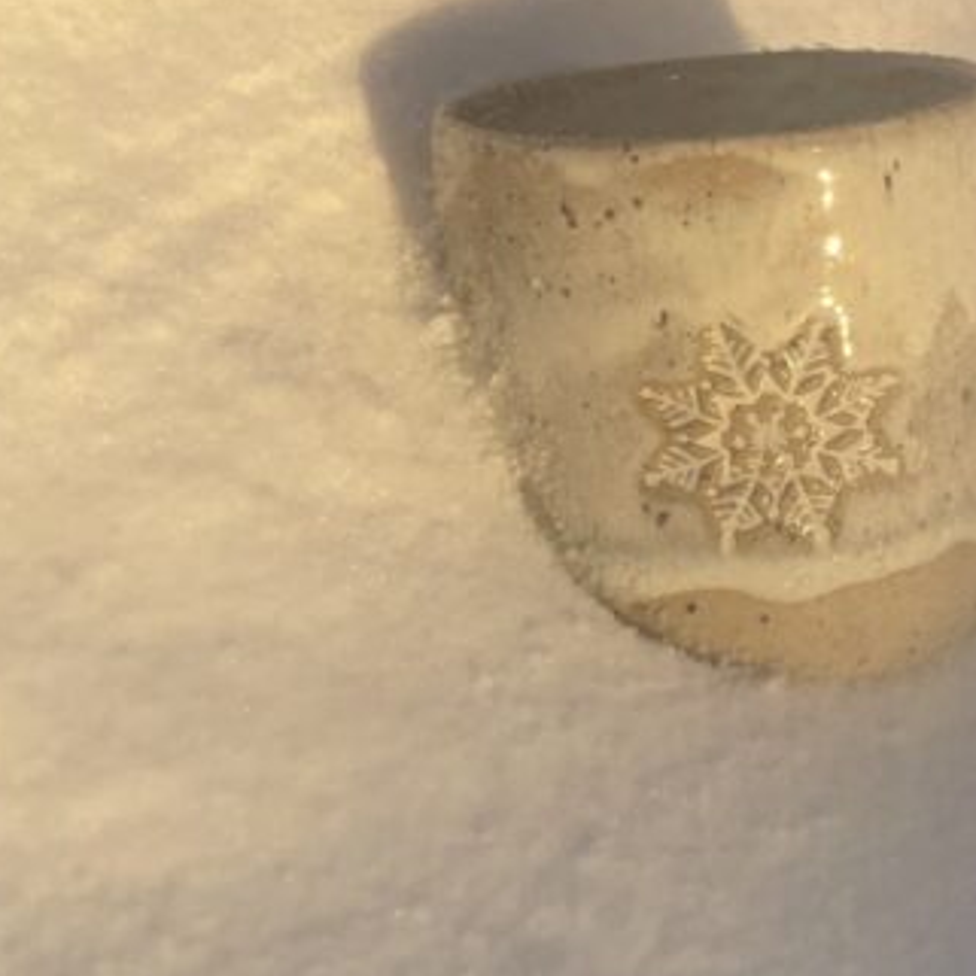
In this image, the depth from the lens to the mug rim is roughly 57.3cm.
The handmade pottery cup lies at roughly 53.1cm from the camera.
